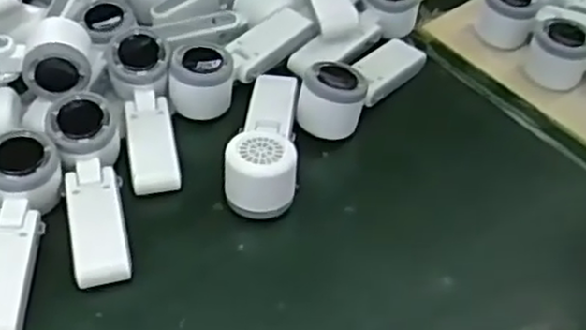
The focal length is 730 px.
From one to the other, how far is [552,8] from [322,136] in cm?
31.4

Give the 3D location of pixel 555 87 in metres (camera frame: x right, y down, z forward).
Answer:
(0.259, -0.076, 0.724)

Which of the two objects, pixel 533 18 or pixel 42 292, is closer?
pixel 42 292

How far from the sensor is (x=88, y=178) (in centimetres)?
59.3

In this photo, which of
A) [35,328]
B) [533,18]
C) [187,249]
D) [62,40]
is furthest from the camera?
[533,18]

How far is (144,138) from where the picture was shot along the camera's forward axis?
0.64 meters

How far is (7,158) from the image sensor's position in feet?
1.87

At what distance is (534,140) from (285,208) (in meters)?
0.25

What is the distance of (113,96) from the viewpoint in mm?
705

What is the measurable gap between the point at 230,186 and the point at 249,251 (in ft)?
0.18

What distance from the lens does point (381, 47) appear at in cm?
74.2

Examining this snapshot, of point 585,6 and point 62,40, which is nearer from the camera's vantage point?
point 62,40

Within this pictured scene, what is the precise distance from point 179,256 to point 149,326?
0.07 meters

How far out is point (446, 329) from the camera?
0.54 m

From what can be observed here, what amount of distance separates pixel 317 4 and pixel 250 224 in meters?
0.26

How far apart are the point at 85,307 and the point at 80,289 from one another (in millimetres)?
15

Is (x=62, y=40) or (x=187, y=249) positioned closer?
(x=187, y=249)

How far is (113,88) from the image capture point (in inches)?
27.69

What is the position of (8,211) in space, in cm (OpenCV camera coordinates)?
(-21.7, 3.5, 56.0)

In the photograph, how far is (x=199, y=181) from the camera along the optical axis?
2.114ft

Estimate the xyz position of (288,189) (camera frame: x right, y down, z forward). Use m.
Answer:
(-0.004, 0.020, 0.606)

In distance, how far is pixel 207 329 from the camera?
0.54 metres

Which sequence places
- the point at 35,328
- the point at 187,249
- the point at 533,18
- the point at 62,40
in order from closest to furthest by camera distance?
the point at 35,328 → the point at 187,249 → the point at 62,40 → the point at 533,18
